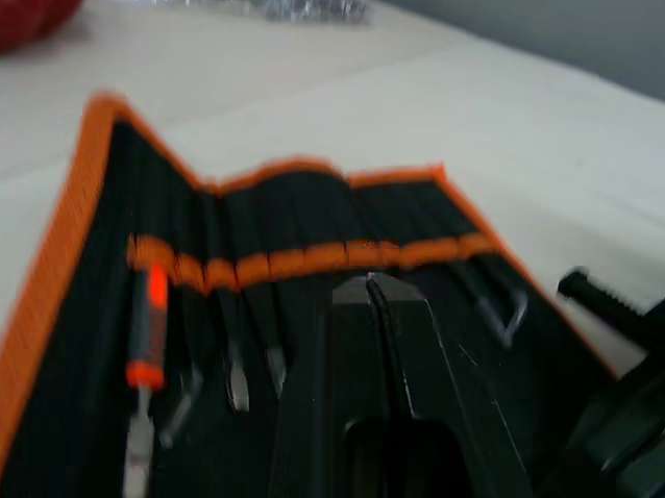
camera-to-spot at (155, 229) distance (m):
0.16
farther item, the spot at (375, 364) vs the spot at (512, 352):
spot at (512, 352)
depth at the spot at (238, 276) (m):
0.17
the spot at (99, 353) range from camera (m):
0.12
